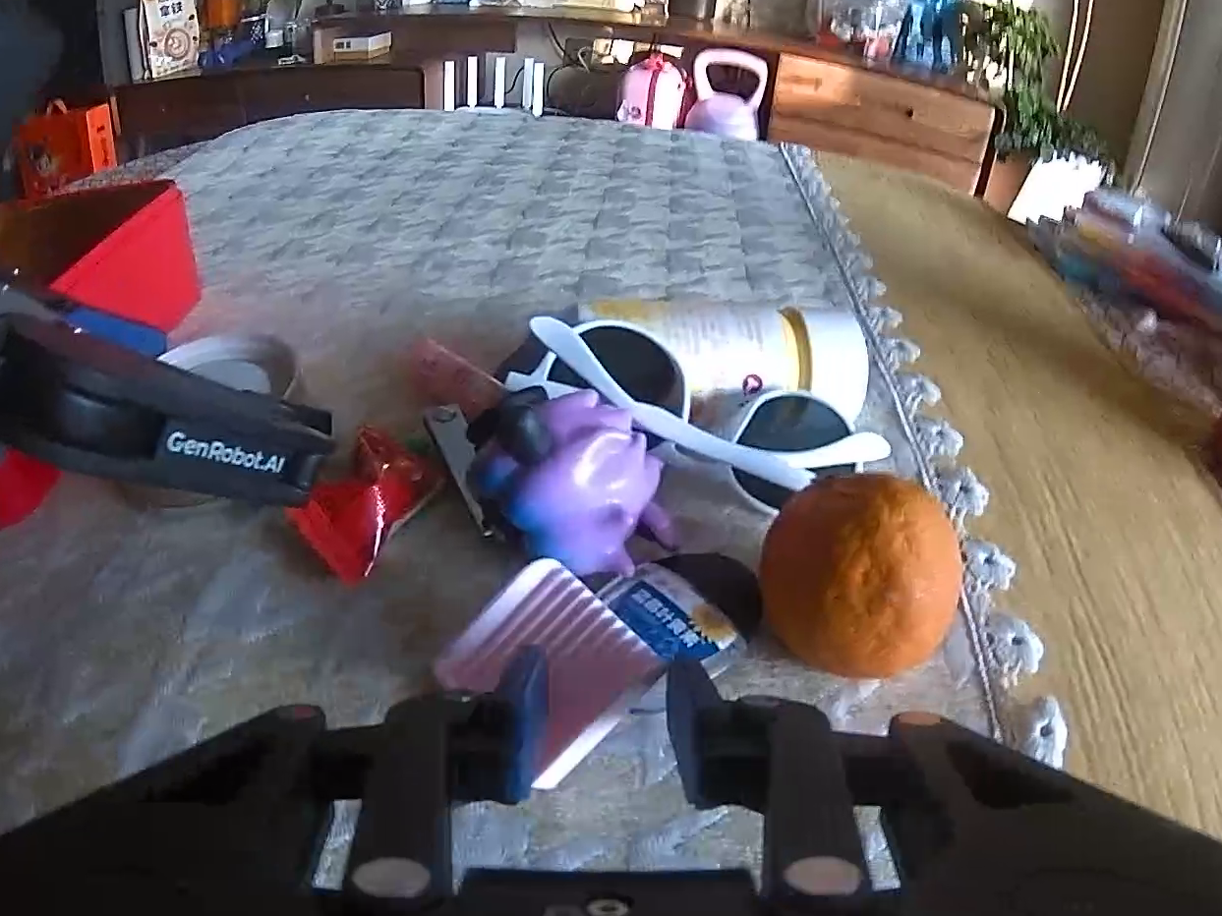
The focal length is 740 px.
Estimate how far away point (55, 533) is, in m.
0.200
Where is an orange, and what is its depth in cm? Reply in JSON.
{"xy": [862, 564], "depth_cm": 16.0}
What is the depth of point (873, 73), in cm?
131.9
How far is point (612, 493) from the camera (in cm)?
17.8
